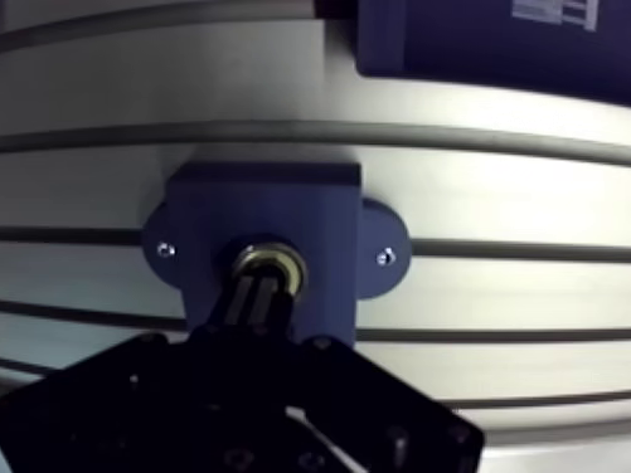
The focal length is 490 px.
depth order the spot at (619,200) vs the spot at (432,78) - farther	the spot at (619,200)
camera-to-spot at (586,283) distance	21.0 centimetres
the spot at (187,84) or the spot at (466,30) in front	the spot at (466,30)
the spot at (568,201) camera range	19.2 centimetres
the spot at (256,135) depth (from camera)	19.7 centimetres
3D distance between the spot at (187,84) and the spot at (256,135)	3.6 centimetres
